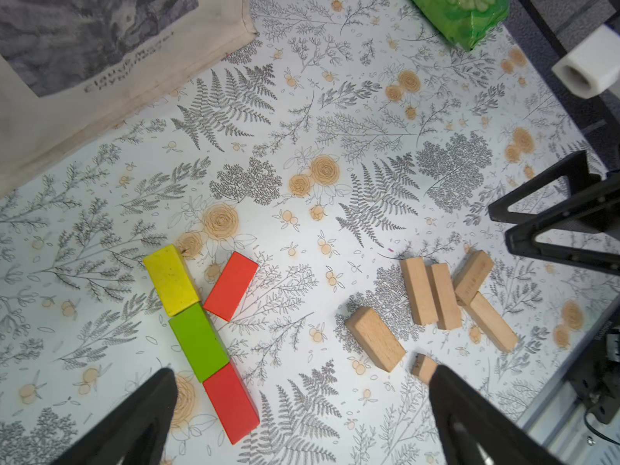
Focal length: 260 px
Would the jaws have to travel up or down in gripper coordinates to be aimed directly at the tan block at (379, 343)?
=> down
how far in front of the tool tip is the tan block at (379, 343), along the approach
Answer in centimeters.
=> 13.4 centimeters
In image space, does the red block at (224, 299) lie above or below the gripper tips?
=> above
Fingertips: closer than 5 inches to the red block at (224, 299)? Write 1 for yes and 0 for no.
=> 0
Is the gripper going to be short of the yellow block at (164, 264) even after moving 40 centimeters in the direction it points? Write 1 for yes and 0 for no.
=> 0
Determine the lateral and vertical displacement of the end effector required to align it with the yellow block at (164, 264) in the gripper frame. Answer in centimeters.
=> left: 12.9 centimeters / down: 5.2 centimeters
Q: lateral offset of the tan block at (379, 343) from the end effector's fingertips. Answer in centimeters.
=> right: 8.5 centimeters
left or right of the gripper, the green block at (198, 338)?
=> left
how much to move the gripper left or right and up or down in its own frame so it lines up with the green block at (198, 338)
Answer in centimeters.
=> left: 9.3 centimeters / down: 10.4 centimeters
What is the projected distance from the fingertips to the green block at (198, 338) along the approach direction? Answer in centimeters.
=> 11.2 centimeters
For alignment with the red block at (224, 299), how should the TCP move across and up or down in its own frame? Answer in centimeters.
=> left: 7.3 centimeters / down: 8.3 centimeters
